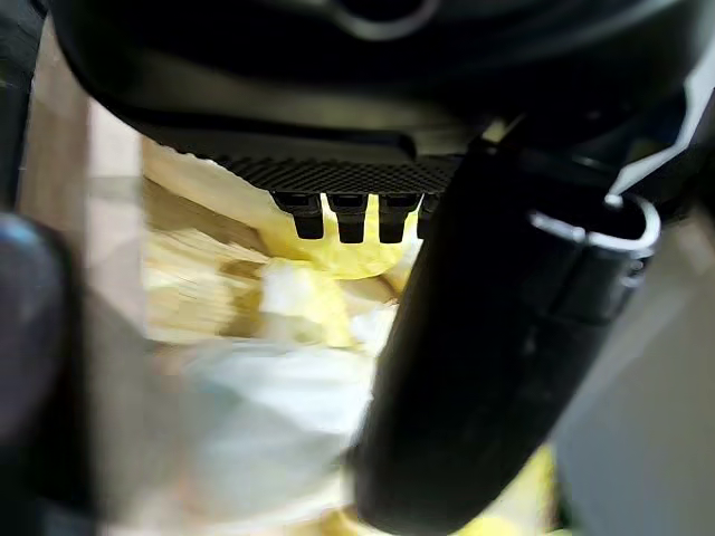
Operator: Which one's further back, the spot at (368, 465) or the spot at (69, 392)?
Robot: The spot at (69, 392).
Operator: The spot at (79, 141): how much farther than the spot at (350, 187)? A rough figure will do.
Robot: 6 cm.
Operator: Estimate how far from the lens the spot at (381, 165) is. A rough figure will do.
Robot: 7 cm.
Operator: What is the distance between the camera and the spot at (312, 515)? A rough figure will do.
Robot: 14 cm.
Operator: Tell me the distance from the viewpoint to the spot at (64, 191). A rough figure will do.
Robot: 13 cm.
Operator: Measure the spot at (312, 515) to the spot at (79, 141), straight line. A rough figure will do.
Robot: 18 cm.
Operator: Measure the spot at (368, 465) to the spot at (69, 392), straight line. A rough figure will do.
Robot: 11 cm.
